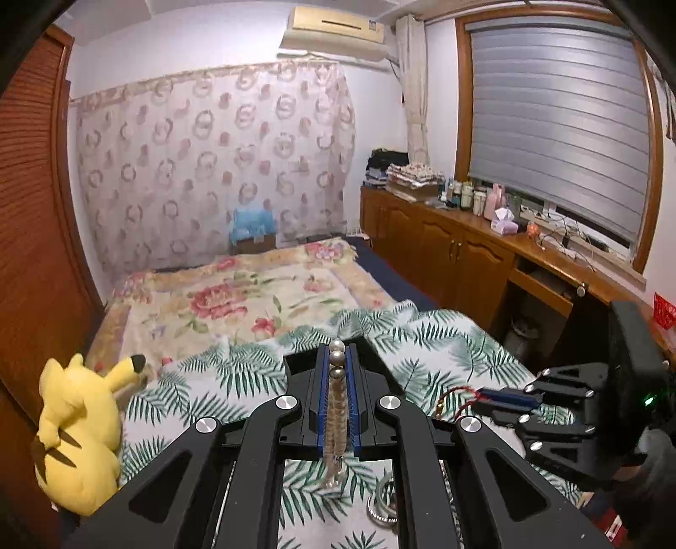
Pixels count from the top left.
In terms of distance to the camera, which is greater: the spot at 202,105 or the spot at 240,343? Tell me briefly.
That would be the spot at 202,105.

nearer the camera? the spot at 284,500 or the spot at 321,254
Tell me briefly.
The spot at 284,500 is nearer the lens.

What depth would a depth sensor at the camera report for the spot at 487,119? Tell me briefly.
Roughly 1.37 m.

